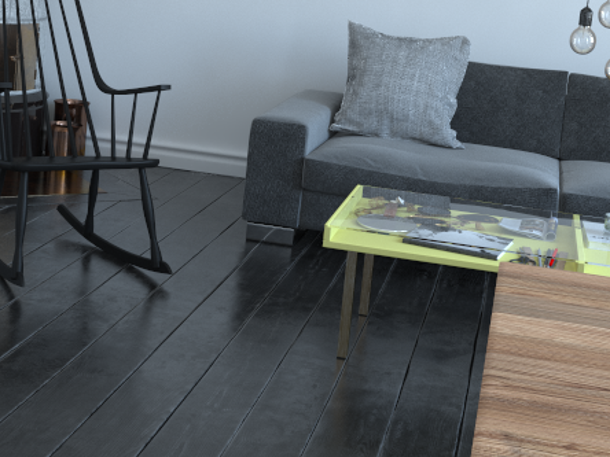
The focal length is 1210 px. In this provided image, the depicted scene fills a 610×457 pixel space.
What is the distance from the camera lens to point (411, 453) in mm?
2951

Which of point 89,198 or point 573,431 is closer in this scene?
point 573,431

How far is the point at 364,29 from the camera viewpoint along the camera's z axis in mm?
5076

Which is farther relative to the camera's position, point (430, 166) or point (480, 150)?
point (480, 150)

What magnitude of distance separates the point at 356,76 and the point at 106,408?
2351 millimetres

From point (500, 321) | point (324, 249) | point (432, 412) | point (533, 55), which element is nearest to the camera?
point (500, 321)

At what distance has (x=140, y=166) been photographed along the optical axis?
4.02 metres

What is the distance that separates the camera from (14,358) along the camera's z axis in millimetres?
3282

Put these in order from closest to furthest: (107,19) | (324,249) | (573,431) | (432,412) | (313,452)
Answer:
(573,431)
(313,452)
(432,412)
(324,249)
(107,19)

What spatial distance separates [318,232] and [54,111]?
1756mm

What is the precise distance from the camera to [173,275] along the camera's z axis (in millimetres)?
4164

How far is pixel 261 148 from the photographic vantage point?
4.60m

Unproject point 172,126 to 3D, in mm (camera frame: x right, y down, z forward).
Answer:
(-645, -495, 5870)

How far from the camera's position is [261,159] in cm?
461

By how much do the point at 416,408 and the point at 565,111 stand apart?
2264 millimetres

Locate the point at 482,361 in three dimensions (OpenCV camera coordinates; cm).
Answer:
(52, 38, 363)

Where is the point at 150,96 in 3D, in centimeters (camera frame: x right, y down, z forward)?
(-75, -64, 586)

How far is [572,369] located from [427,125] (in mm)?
3490

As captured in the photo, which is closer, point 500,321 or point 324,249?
point 500,321

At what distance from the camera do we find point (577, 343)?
5.12ft

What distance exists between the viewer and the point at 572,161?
200 inches

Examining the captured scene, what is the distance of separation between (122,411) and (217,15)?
10.0 feet

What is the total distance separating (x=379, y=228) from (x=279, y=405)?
8.12 metres
